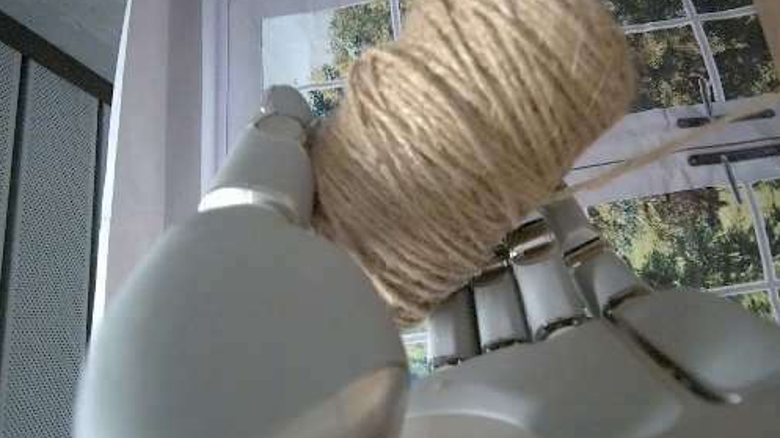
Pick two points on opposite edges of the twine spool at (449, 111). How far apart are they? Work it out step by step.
Physical size ≈ 5.7 cm
Edges: (380, 49), (547, 198)
Apparent size = √((547 − 380)² + (198 − 49)²) = 224 px
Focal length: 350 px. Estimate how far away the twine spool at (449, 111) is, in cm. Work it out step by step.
Depth = focal length × physical size / apparent size = 350 × 5.7 / 224 = 8.9 cm
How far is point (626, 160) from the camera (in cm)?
43.0
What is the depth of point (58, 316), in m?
0.938
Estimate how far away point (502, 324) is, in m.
0.105
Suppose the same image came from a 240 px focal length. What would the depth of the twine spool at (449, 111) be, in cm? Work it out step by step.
Depth = focal length × physical size / apparent size = 240 × 5.7 / 224 = 6.1 cm
